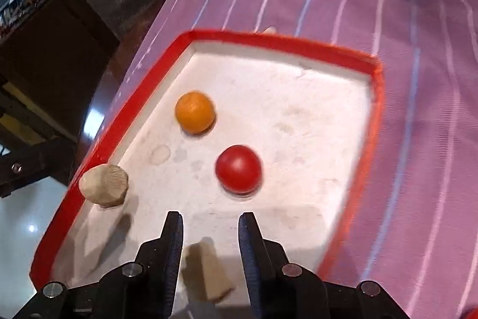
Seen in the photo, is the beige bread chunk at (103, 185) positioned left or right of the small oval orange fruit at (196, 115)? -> left
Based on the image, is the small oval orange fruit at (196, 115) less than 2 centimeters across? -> No.
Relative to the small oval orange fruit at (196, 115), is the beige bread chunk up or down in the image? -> down
